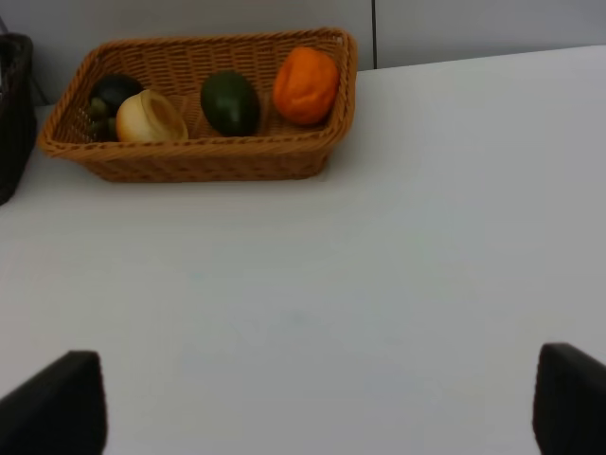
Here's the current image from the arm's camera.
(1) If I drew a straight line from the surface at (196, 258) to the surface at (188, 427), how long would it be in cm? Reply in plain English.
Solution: Around 15.5 cm, point to point.
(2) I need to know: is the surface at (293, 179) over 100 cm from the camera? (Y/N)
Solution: N
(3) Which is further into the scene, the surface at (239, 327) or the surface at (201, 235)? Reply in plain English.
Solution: My answer is the surface at (201, 235).
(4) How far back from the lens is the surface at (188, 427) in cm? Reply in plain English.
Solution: About 39.3 cm.
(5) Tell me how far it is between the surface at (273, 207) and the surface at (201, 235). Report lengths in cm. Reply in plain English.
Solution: Straight line: 7.1 cm.
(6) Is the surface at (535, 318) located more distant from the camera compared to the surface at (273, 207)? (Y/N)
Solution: N
